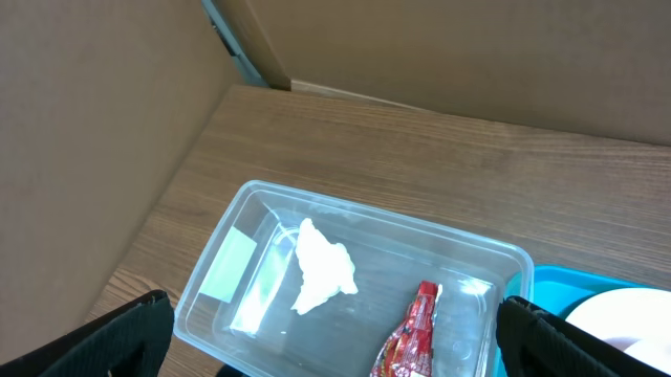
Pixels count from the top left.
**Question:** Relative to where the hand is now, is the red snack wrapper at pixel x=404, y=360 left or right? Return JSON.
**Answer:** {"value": "right"}

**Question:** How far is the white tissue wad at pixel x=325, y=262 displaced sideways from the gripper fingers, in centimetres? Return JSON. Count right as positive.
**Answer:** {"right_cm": -1.2}

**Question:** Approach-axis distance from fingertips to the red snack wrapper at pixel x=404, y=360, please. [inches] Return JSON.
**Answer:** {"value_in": 6.4}

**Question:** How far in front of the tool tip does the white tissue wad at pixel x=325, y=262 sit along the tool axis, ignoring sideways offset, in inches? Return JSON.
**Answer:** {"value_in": 9.7}

